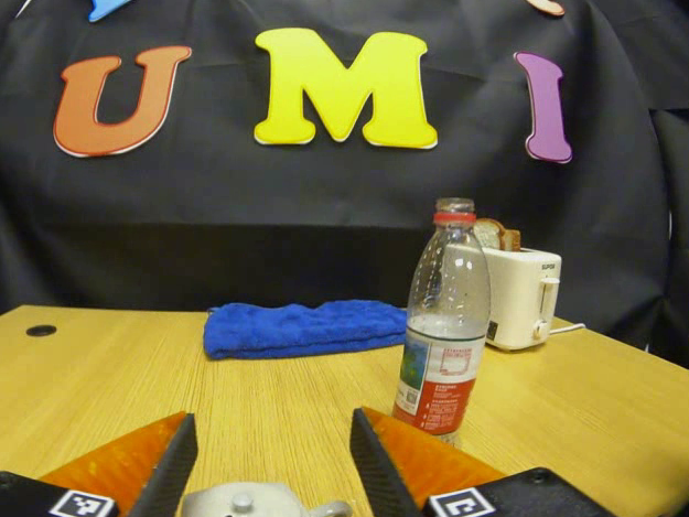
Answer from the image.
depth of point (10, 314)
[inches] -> 17.0
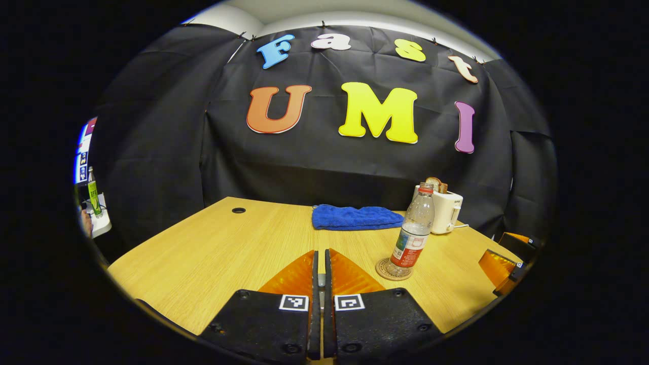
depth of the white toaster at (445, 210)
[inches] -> 16.6
